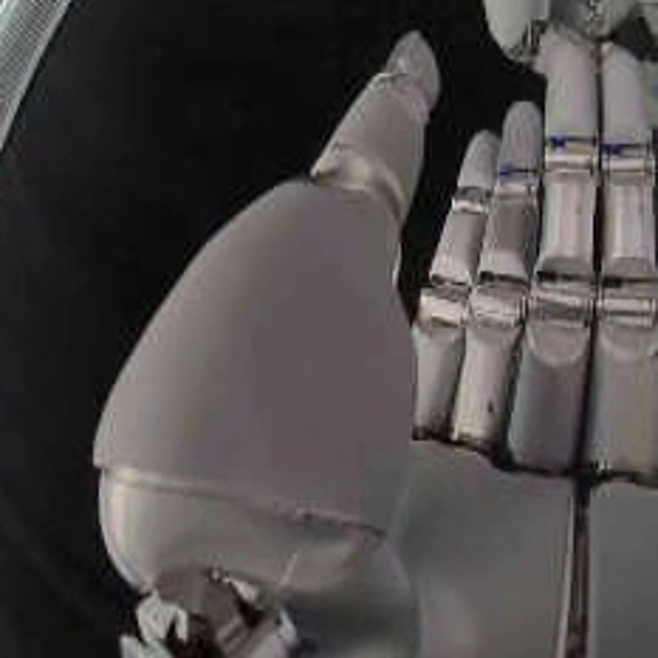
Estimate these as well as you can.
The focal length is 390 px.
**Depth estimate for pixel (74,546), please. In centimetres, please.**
71.1cm

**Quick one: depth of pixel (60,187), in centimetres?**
90.0cm

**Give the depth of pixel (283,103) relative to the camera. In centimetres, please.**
72.3cm

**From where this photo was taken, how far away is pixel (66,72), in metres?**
0.993m

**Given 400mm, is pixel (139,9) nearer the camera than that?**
Nope

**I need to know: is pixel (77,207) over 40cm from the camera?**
Yep

